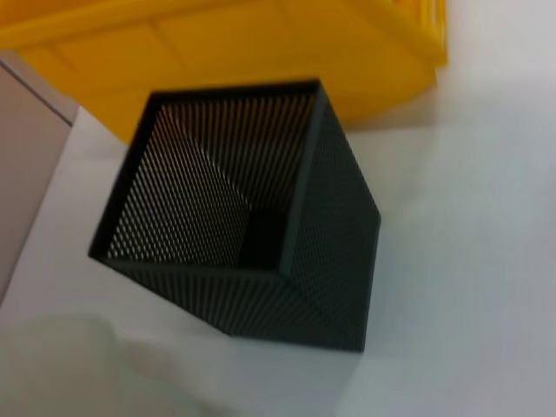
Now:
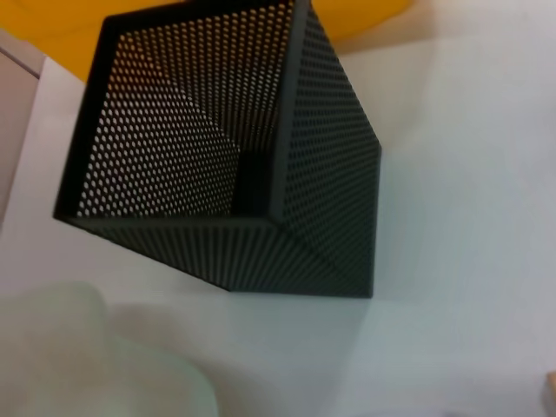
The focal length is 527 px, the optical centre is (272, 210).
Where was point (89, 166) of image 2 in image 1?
[123, 213]
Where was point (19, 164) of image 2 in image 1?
[44, 202]
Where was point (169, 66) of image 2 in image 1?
[200, 133]
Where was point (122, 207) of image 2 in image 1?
[145, 251]
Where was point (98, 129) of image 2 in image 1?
[134, 182]
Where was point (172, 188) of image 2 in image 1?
[189, 237]
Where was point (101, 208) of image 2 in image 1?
[127, 251]
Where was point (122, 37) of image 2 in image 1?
[163, 107]
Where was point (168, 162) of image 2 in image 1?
[188, 213]
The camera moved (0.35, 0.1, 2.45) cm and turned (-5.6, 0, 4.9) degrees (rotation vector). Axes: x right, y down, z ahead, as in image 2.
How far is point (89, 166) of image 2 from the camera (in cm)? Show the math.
Same point in image 1: (123, 213)
Lens distortion: small
Corrected for the turn = (123, 213) rotated by (5.6, 0, -4.9) degrees = (121, 174)
Disparity in x = 121 - 89 = 32 px
Pixels from centre = 121 - 272 = -151 px
Depth = (focal length × move right - pixels from centre × move ahead) / disparity = (527 × 0.35 - (-151) × 2.45) / 32 = (184.45 - (-369.95)) / 32 = 554.4 / 32 = 17.3 cm
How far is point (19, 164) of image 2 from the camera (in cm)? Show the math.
Same point in image 1: (44, 202)
Lens distortion: small
Corrected for the turn = (44, 202) rotated by (5.6, 0, -4.9) degrees = (41, 170)
Disparity in x = 41 - 19 = 22 px
Pixels from centre = 41 - 272 = -231 px
Depth = (focal length × move right - pixels from centre × move ahead) / disparity = (527 × 0.35 - (-231) × 2.45) / 22 = (184.45 - (-565.95)) / 22 = 750.4 / 22 = 34.1 cm
